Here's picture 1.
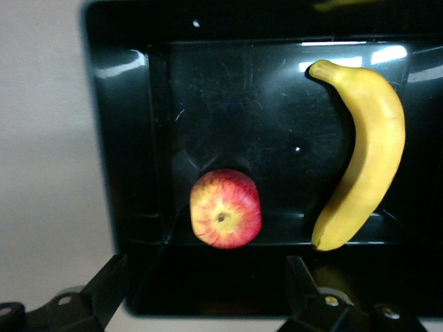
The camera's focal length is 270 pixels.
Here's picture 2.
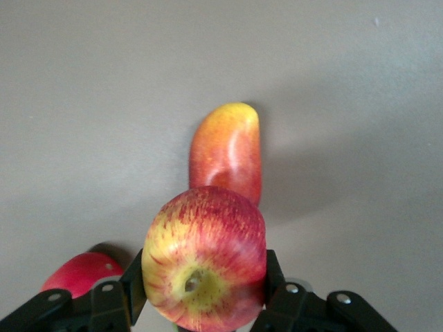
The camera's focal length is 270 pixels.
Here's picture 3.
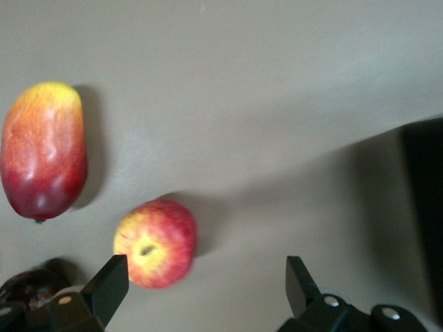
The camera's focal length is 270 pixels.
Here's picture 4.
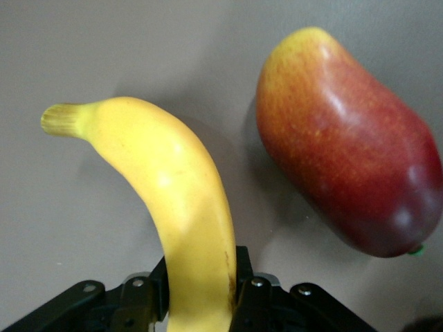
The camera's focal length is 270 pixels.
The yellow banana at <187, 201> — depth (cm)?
Approx. 11.4cm.
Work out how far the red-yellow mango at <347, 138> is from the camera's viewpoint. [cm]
Approx. 11.2cm.
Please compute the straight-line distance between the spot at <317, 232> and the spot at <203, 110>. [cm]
Approx. 10.8cm.
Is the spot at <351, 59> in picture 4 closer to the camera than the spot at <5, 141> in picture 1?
Yes.
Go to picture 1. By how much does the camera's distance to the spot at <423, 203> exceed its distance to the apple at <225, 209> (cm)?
Approx. 5.7cm.
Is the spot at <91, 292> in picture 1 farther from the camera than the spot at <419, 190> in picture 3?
No.
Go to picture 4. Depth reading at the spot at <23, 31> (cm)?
Approx. 19.2cm.
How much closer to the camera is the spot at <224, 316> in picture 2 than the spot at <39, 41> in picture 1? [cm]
14.0cm.
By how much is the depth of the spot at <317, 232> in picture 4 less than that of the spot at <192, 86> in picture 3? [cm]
8.4cm.
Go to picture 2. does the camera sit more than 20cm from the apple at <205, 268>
No.
